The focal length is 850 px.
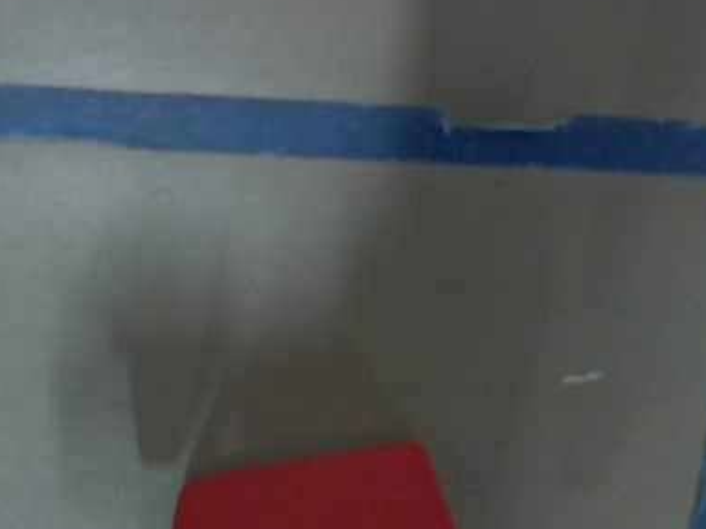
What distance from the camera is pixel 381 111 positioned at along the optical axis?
15.2cm

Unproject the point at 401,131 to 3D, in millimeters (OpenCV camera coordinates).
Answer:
(9, -24, 154)

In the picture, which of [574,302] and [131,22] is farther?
[574,302]

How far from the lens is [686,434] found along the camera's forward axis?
0.580 ft

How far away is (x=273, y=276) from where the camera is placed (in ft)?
0.522

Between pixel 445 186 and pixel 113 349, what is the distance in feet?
0.229

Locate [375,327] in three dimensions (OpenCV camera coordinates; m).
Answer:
(0.004, 0.012, 0.164)

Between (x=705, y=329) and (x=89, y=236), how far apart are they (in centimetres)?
11.8

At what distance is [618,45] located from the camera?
0.154m

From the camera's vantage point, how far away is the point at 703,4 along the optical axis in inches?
6.05

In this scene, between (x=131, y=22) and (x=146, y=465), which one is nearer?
(x=131, y=22)

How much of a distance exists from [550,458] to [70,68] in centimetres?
11.9

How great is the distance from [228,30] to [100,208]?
39 mm

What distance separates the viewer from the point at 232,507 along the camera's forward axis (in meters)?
0.155

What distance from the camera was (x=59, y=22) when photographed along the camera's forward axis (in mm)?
143

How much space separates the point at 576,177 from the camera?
0.160 metres

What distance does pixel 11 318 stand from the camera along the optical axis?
0.156m

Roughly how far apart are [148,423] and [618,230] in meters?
0.097

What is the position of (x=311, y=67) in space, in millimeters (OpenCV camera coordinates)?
(-7, -35, 149)

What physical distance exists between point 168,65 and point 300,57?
0.023m
